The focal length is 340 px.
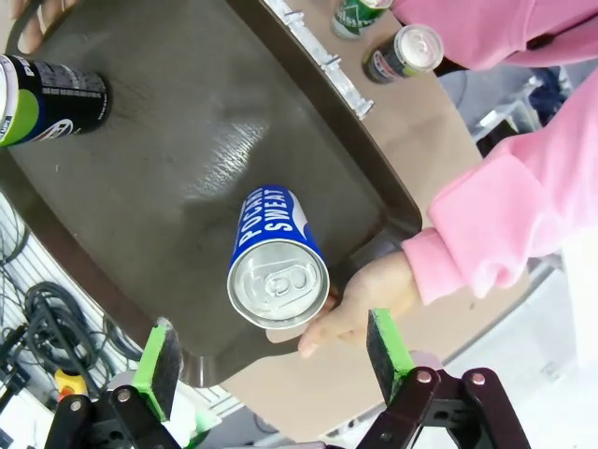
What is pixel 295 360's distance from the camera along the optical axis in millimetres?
568

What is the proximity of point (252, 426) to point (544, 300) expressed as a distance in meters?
1.80

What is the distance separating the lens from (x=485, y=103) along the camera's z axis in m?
1.32

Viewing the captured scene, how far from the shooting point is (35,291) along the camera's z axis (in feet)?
1.97

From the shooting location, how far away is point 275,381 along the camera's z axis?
57.8cm

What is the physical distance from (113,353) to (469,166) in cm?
84.1

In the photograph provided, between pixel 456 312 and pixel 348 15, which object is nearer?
pixel 348 15

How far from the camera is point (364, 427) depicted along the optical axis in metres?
1.71

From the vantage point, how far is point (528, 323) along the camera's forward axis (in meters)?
1.53

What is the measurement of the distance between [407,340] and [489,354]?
1378 millimetres

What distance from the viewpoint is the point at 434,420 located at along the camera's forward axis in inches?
3.47

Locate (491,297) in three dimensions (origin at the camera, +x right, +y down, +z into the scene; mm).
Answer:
(370, 125, 579)

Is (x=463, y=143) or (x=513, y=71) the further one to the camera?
(x=513, y=71)

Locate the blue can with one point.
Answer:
[277,271]

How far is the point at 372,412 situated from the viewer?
1773 mm

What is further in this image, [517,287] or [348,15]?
[517,287]

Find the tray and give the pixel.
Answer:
(188,140)

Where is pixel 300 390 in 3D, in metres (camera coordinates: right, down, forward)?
(0.001, 0.294, 0.591)

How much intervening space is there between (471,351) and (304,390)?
151.1cm
